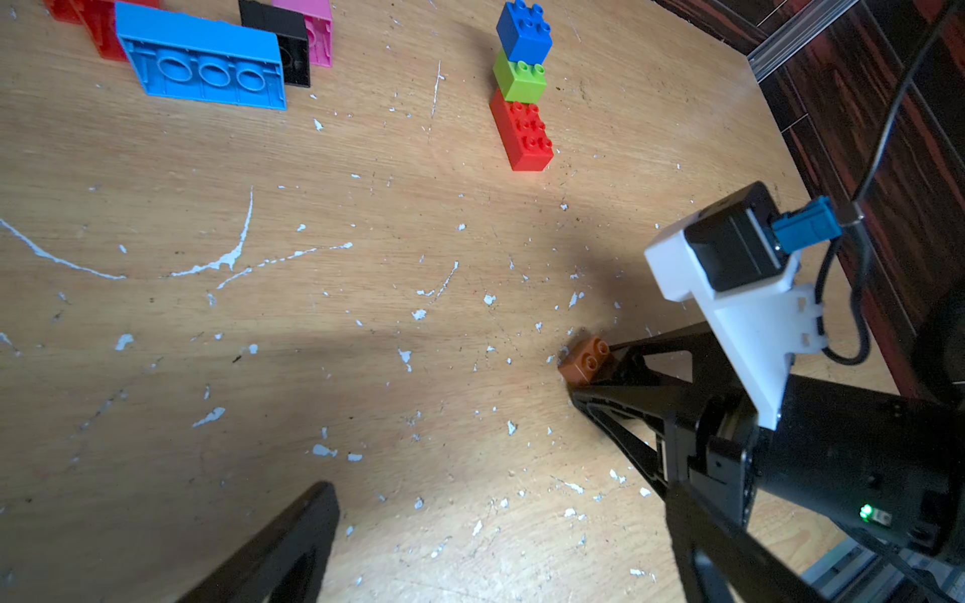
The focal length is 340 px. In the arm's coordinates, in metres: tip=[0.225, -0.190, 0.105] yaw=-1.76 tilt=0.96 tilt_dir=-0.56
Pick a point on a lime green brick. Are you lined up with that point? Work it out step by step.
Lime green brick: pixel (520, 78)
Spot straight below the gripper: (406, 477)
Gap right in the image ≈ 0.051 m
Gap up in the image ≈ 0.260 m
Image right, in the arm's axes = (cos(yaw), sin(yaw)) = (cos(-1.76), sin(-1.76)) = (-0.188, -0.982)
Image up, in the arm's axes = (-sin(yaw), cos(yaw)) = (0.982, -0.188)
Move = gap right × image right + gap up × image up = 0.051 × (-0.188, -0.982) + 0.260 × (0.982, -0.188) = (0.246, -0.099) m
Target = tip + move = (0.225, -0.190) + (0.246, -0.099) = (0.471, -0.289) m
Length of the move = √(0.246² + (-0.099)²) = 0.265 m
Lined up (within 0.02 m)? 0.265 ≥ 0.02, so no
